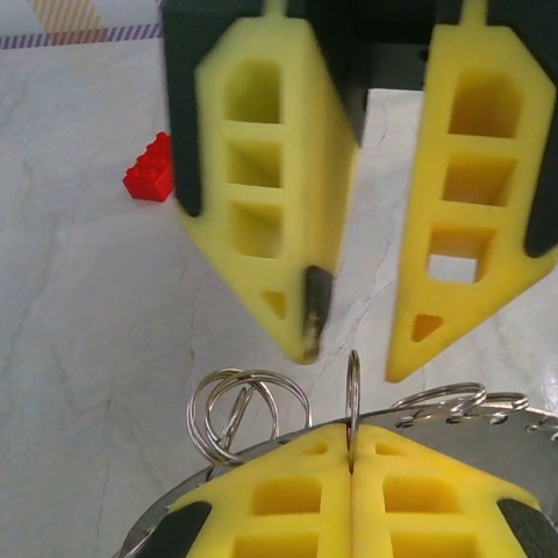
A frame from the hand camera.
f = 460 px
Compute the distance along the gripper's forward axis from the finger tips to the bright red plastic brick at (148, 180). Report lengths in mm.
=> 294
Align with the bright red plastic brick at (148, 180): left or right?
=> left
